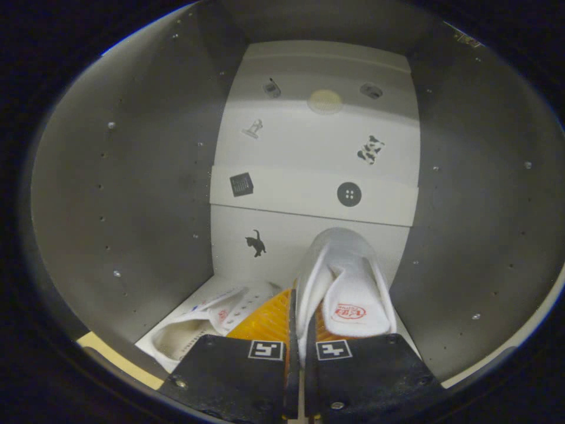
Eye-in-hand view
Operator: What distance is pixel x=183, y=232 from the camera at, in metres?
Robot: 0.251 metres
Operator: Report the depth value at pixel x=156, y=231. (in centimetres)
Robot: 19.7 centimetres
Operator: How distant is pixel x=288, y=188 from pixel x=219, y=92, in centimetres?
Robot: 23.4 centimetres
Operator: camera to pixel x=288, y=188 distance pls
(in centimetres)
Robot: 29.0 centimetres
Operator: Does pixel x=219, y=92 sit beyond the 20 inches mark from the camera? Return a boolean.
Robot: false
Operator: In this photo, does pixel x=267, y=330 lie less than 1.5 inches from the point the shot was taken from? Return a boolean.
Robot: false
